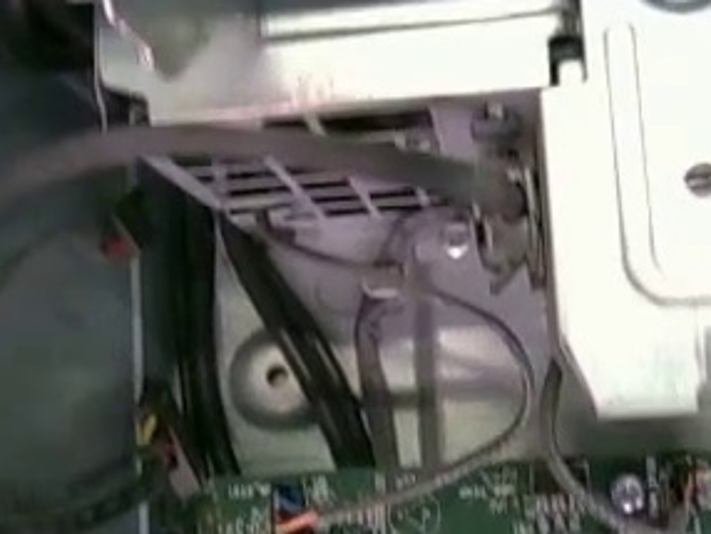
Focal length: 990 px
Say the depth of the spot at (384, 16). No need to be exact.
Roughly 16 centimetres
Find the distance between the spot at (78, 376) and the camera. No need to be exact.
Roughly 21 centimetres
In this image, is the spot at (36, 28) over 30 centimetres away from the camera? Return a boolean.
False
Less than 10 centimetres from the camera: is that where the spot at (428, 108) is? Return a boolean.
False
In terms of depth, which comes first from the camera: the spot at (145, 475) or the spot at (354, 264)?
The spot at (145, 475)
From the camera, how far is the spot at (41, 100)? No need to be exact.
Roughly 20 centimetres
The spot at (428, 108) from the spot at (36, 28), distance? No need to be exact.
Roughly 7 centimetres
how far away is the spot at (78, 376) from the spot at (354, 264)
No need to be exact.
Roughly 8 centimetres
